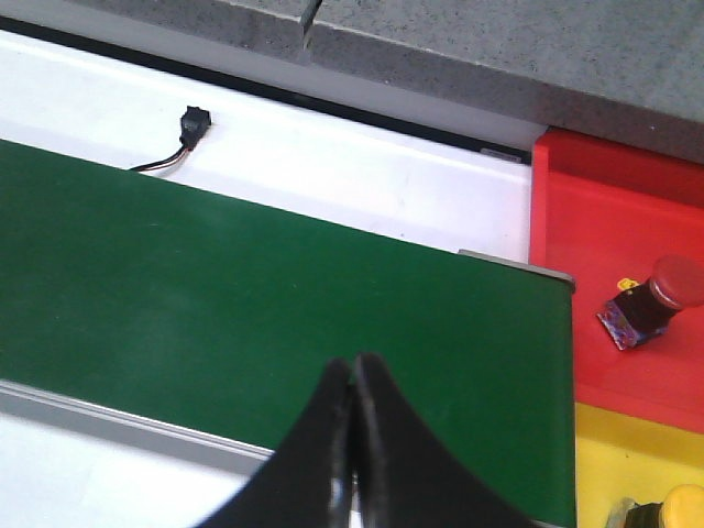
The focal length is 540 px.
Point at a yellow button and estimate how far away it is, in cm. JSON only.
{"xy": [683, 506], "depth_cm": 27.3}
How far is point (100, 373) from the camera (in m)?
0.28
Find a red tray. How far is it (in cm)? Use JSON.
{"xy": [614, 208], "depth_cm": 48.7}
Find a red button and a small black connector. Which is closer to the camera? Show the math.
Red button: pixel (678, 275), depth ≈ 35.5 cm
Small black connector: pixel (196, 123), depth ≈ 47.0 cm
Depths: 35.5 < 47.0
Answer: red button
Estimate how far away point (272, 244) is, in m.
0.34
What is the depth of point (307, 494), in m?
0.07
